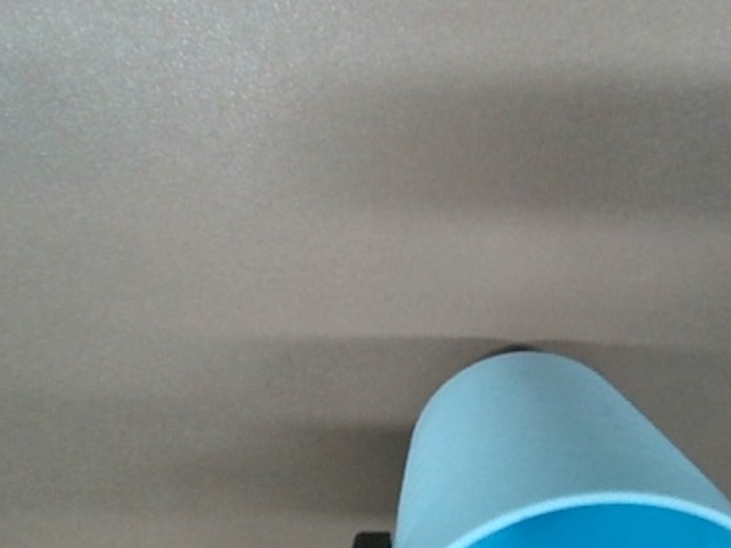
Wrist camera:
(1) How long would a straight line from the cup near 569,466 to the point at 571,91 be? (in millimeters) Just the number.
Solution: 99
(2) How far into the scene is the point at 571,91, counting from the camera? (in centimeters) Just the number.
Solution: 18.4
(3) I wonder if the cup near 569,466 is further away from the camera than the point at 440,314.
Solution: no
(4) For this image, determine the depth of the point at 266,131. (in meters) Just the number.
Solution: 0.193
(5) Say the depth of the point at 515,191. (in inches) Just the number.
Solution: 7.5
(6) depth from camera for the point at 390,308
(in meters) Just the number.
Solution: 0.201
